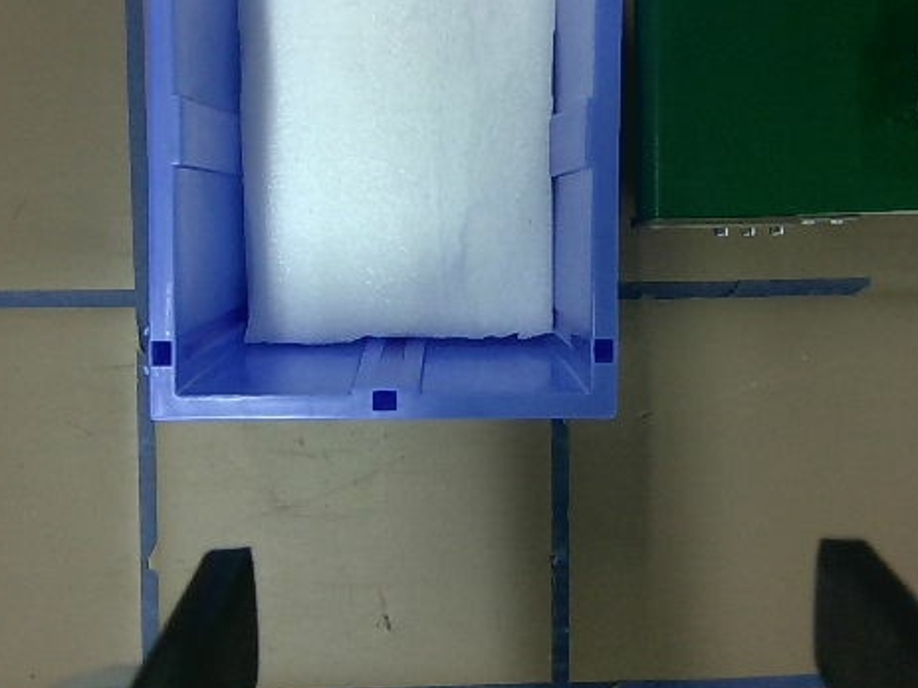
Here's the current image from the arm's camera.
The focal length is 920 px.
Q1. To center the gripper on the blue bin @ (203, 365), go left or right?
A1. left

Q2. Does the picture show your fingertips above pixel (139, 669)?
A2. yes

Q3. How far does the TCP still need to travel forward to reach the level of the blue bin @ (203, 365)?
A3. 265 mm

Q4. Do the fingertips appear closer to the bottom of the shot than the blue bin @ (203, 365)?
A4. yes

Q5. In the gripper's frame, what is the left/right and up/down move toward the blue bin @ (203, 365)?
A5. 133 mm left; 32 mm down

